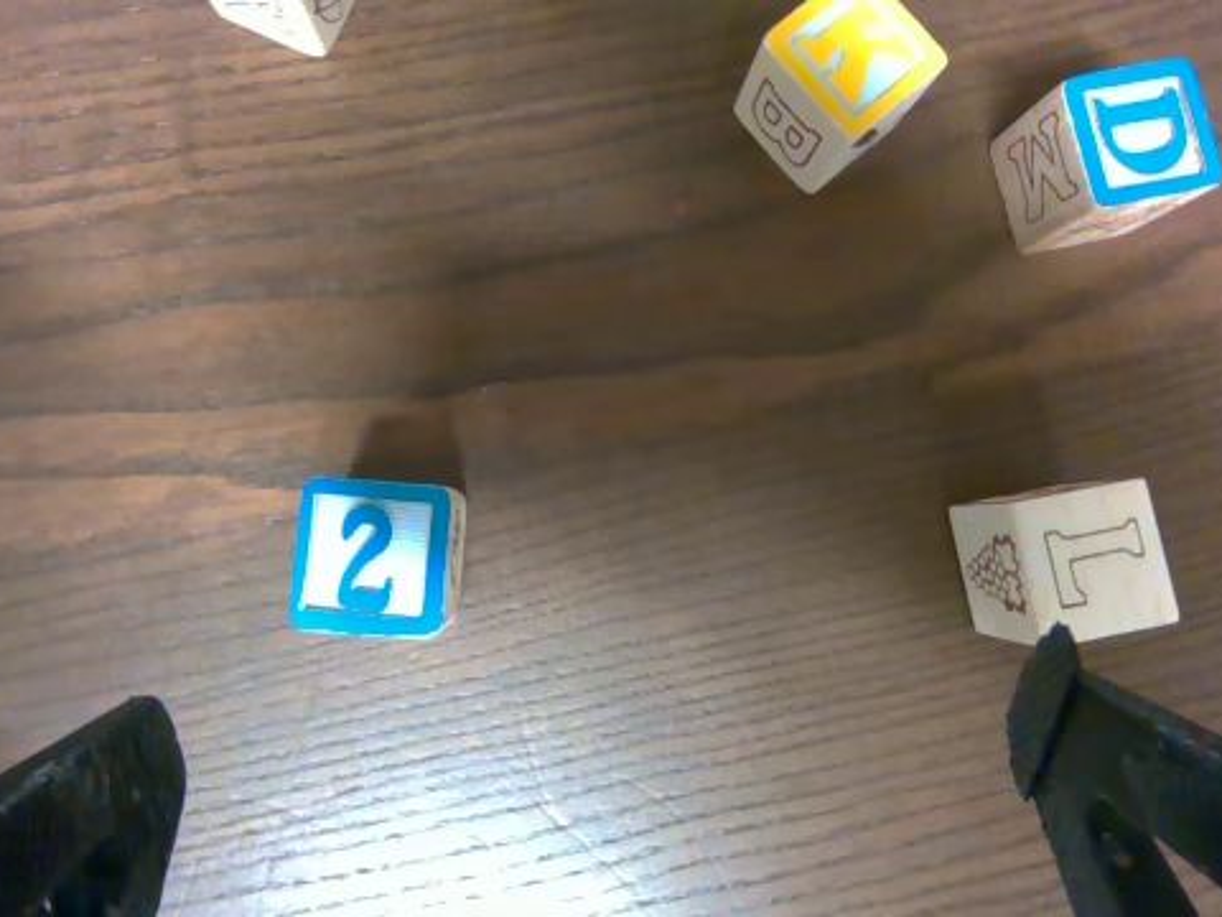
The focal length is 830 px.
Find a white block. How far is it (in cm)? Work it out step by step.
Location: (1060, 548)
Edge pixels: (1049, 490), (1079, 639)
Apparent span = √((1079 − 1049)² + (639 − 490)²) = 152 px
Real span ≈ 3.1 cm
Distance = focal length × real span ÷ apparent span = 830 × 3.1 ÷ 152 = 16.9 cm
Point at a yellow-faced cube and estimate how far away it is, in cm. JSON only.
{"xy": [851, 59], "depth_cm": 17.8}
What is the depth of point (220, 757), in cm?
18.6
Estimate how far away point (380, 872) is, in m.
0.185
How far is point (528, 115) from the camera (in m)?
0.206
